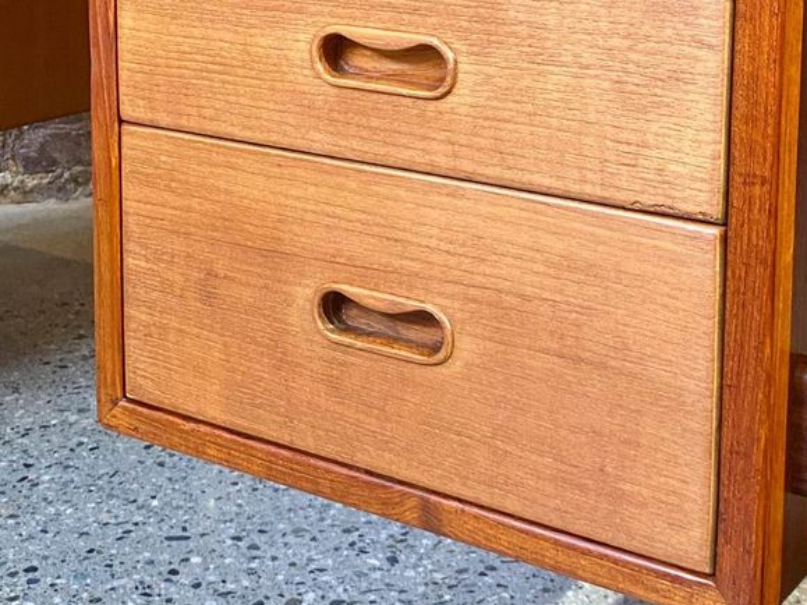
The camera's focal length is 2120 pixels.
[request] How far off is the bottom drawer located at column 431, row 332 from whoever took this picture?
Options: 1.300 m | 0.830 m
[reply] 1.300 m
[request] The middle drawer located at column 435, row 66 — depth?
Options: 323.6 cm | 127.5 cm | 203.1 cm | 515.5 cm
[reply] 127.5 cm
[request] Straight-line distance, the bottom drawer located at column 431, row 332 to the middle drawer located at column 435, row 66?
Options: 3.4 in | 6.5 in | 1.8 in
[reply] 6.5 in
